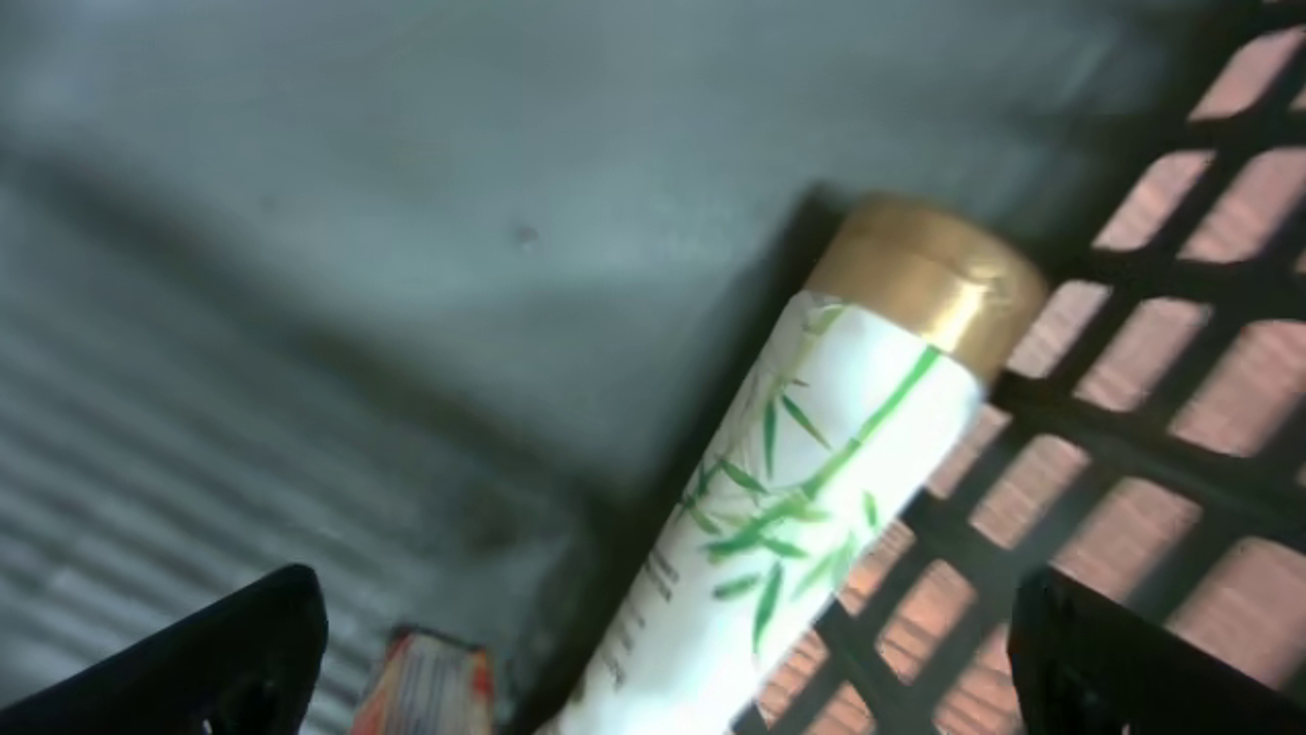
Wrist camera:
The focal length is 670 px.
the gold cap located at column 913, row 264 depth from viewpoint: 0.14 metres
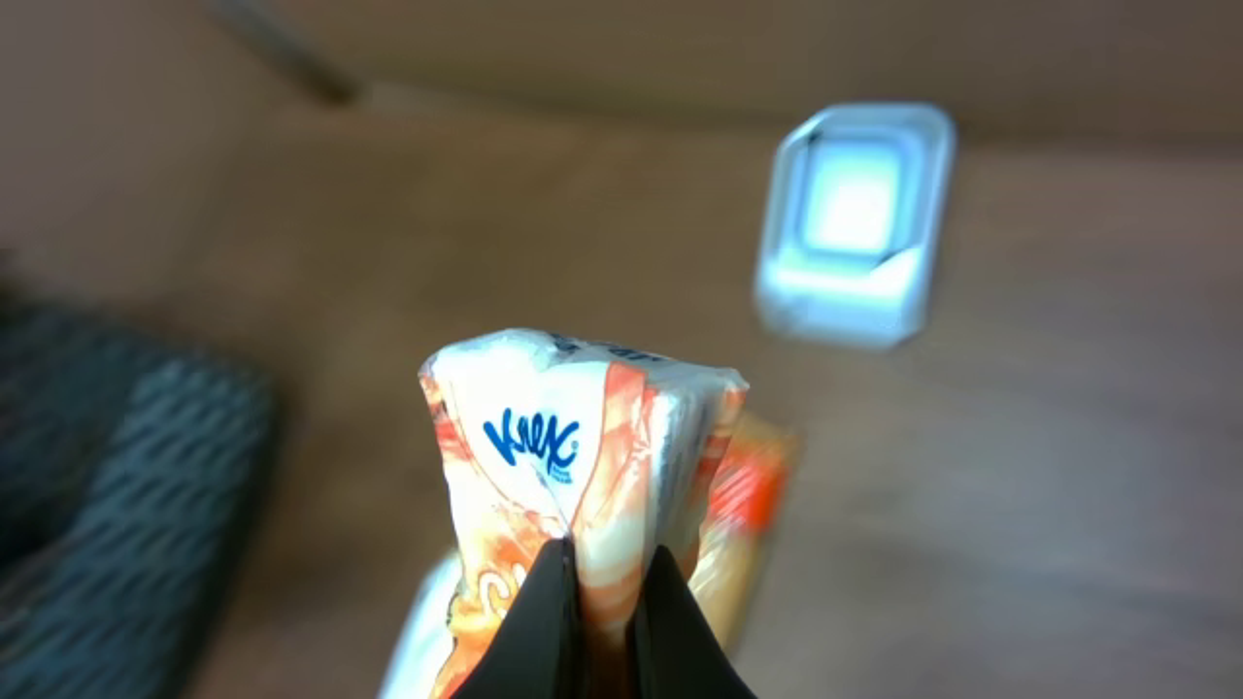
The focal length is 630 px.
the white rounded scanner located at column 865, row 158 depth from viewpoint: 0.37 metres
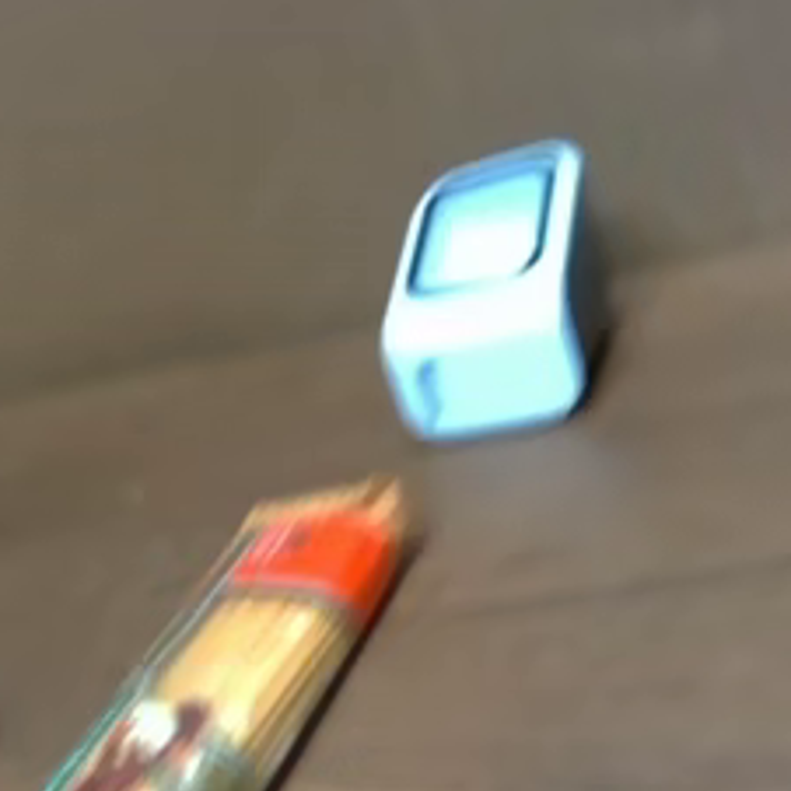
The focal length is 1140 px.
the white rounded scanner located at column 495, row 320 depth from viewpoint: 0.50 metres
